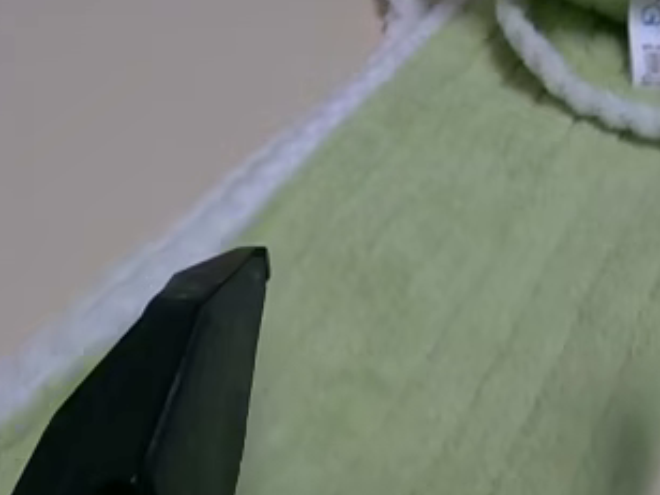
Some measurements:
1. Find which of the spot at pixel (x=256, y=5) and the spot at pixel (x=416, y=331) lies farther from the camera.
the spot at pixel (x=256, y=5)
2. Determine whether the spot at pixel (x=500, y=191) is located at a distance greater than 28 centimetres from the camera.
nope
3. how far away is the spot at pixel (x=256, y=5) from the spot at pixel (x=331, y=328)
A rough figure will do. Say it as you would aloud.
twelve centimetres
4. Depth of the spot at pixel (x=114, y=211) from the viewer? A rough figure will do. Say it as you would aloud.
twenty centimetres
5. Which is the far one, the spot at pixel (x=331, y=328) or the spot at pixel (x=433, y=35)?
the spot at pixel (x=433, y=35)
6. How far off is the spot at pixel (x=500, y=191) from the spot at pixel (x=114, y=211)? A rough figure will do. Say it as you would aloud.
nine centimetres
